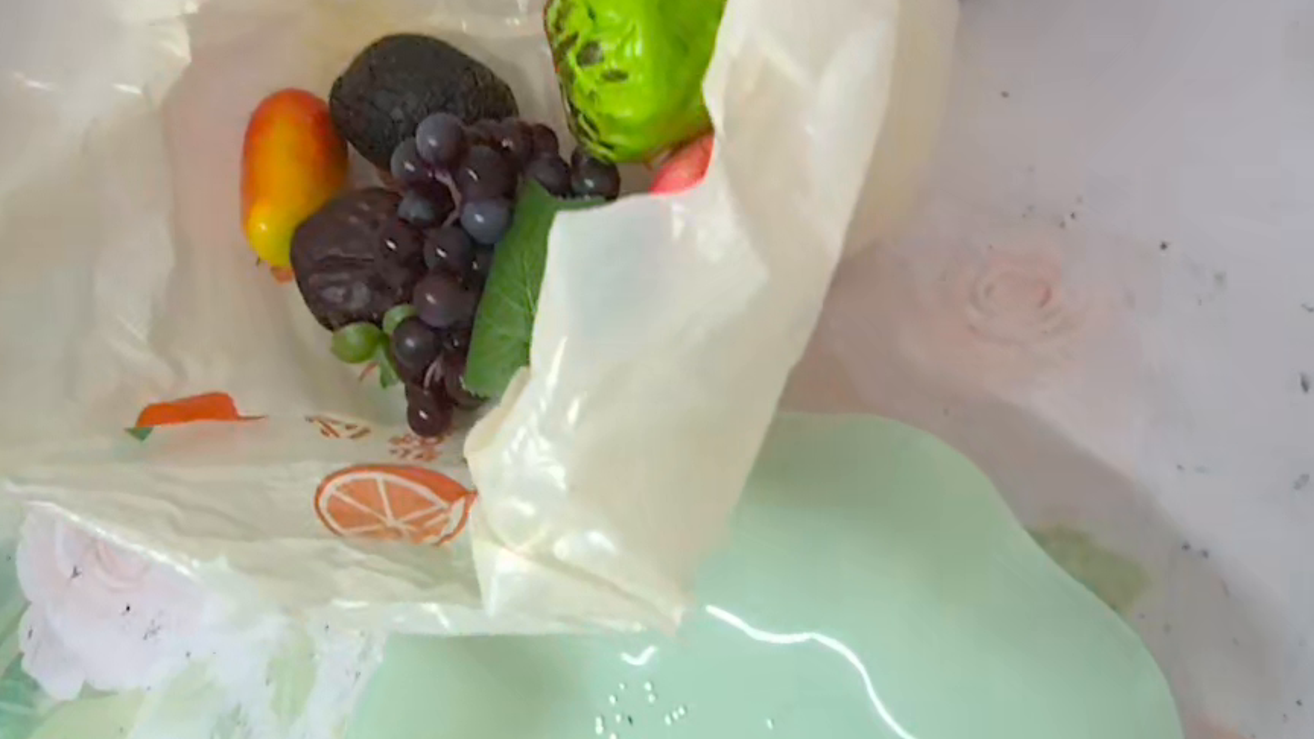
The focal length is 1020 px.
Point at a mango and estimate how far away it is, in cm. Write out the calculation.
Pixel: (289, 168)
Endpoints: (289, 282), (299, 91)
Span in pixels = √((299 - 289)² + (282 - 91)²) = 191 px
True span ≈ 8.0 cm
Distance from the camera = focal length × true span / span in pixels = 1020 × 8.0 / 191 = 42.7 cm
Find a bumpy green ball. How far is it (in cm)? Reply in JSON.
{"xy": [631, 50], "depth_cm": 33.0}
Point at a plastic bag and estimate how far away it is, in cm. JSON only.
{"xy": [69, 50], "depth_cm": 28.5}
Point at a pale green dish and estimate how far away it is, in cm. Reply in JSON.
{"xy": [955, 700], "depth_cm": 29.7}
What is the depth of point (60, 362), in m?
0.352
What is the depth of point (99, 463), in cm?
31.9
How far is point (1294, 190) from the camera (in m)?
0.345
